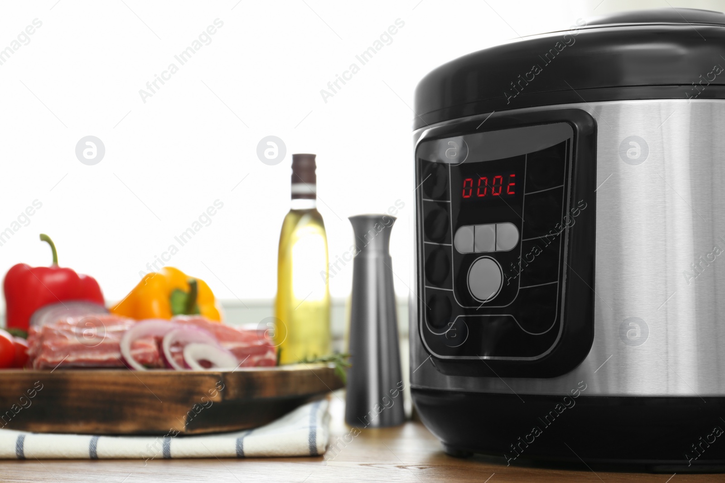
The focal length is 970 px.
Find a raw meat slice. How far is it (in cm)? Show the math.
Pixel: (87, 343)
Opposite edges: (27, 343), (157, 345)
Span in pixels = √((157 − 27)² + (345 − 343)²) = 130 px
Physical span ≈ 11.0 cm
Distance = focal length × physical span ÷ span in pixels = 970 × 11.0 ÷ 130 = 82.1 cm
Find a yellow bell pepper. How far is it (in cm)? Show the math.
Pixel: (169, 297)
Opposite edges: (111, 308), (212, 295)
Span in pixels = √((212 − 111)² + (308 − 295)²) = 102 px
Physical span ≈ 12.3 cm
Distance = focal length × physical span ÷ span in pixels = 970 × 12.3 ÷ 102 = 117.0 cm
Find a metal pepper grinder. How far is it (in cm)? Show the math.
Pixel: (374, 329)
Opposite edges: (371, 214), (374, 426)
Span in pixels = √((374 − 371)² + (426 − 214)²) = 212 px
Physical span ≈ 20.9 cm
Distance = focal length × physical span ÷ span in pixels = 970 × 20.9 ÷ 212 = 95.6 cm
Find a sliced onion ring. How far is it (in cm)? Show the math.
Pixel: (143, 332)
Opposite edges: (123, 356), (166, 320)
Span in pixels = √((166 − 123)² + (356 − 320)²) = 56 px
Physical span ≈ 4.9 cm
Distance = focal length × physical span ÷ span in pixels = 970 × 4.9 ÷ 56 = 84.9 cm
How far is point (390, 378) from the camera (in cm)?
95.2
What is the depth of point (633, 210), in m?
0.683
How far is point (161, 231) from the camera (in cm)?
128.5
